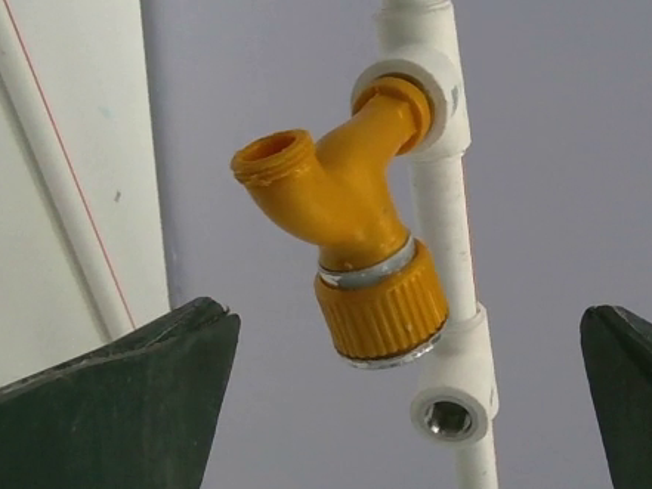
1. I want to know how far point x=120, y=176 is from the camera.
around 67.7 cm
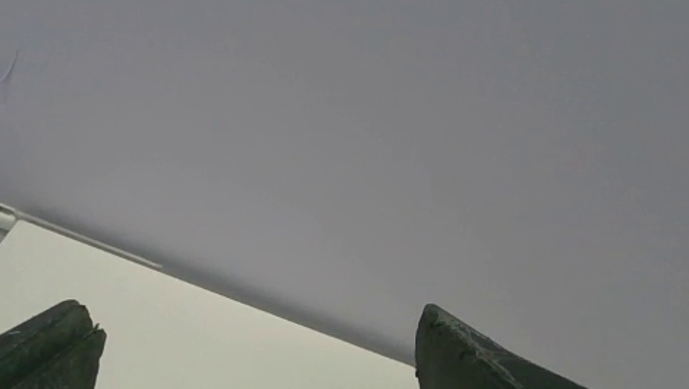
2. I want to know how far point x=450, y=229 is from the camera.
around 62.0 cm
